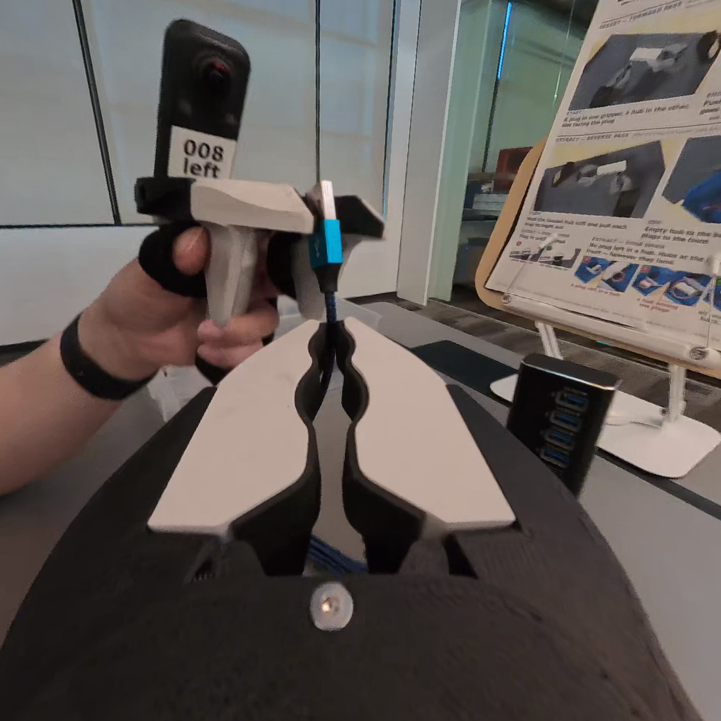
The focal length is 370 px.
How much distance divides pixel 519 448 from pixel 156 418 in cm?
45.9

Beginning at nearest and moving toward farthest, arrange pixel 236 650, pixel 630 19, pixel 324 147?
pixel 236 650, pixel 630 19, pixel 324 147

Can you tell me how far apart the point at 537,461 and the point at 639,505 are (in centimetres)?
38.4

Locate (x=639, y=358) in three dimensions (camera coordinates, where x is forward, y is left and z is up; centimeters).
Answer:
(263.7, -184.2, 2.6)

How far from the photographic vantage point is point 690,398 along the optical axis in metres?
2.148

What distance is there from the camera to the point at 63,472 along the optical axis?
0.349 m

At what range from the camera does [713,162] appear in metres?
0.363

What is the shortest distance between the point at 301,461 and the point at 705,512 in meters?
0.452

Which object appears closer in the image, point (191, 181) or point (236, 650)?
point (236, 650)

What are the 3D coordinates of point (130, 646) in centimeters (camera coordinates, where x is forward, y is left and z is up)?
(4.6, 2.9, -3.5)

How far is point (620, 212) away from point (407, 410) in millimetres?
455

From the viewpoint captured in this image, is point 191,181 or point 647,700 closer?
point 647,700

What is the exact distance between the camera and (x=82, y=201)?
2203 millimetres

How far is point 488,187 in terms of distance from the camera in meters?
3.582

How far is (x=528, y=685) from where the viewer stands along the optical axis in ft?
0.152

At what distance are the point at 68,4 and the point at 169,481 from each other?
312.3 centimetres

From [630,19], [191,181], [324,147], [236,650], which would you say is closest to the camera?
[236,650]

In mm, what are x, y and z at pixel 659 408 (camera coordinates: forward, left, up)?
(524, -389, -61)

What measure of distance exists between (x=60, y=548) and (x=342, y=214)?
0.138 meters

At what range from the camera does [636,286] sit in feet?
1.303

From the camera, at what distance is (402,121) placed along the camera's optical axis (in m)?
3.275

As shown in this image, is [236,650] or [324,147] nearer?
[236,650]

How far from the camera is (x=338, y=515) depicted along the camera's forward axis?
333 mm
